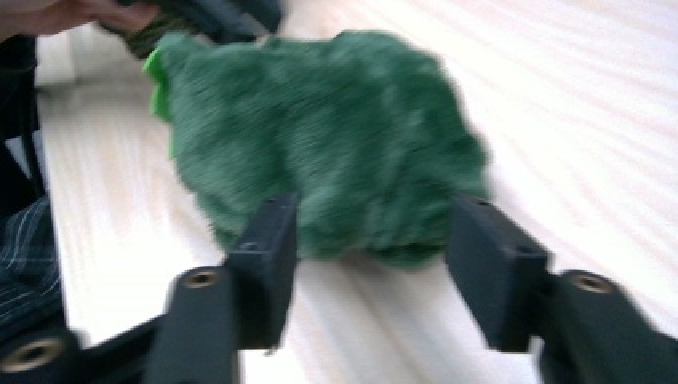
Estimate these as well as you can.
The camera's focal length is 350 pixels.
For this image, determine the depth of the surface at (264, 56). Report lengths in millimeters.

approximately 118 mm

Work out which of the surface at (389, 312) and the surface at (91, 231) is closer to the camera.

the surface at (389, 312)

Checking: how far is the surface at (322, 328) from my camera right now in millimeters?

approximately 160 mm

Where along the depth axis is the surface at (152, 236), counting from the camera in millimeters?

approximately 203 mm

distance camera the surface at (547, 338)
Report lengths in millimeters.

approximately 66 mm

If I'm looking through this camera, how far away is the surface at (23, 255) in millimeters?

approximately 293 mm

